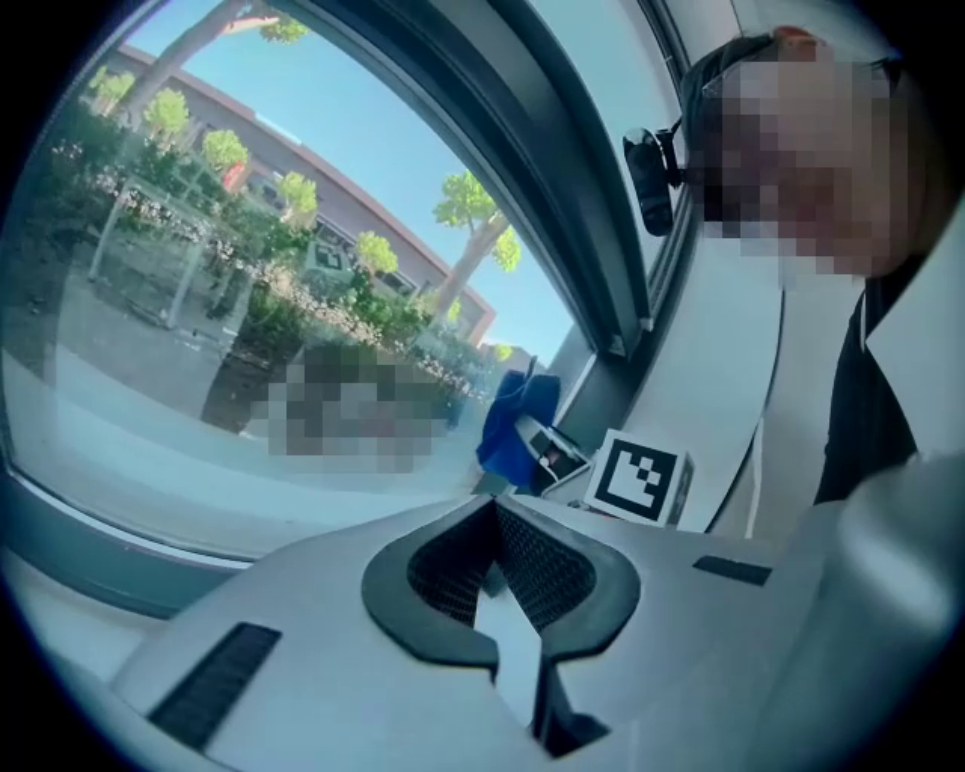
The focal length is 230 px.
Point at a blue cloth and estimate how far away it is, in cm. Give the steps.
Location: (501, 454)
Edge pixels: (498, 473), (536, 375)
Apparent size = √((536 − 498)² + (473 − 375)²) = 105 px
Actual size ≈ 12.9 cm
Distance from the camera = focal length × actual size ÷ apparent size = 230 × 12.9 ÷ 105 = 28.3 cm
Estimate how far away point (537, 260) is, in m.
0.309
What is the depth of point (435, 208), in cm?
21.0
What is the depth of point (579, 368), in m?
0.489
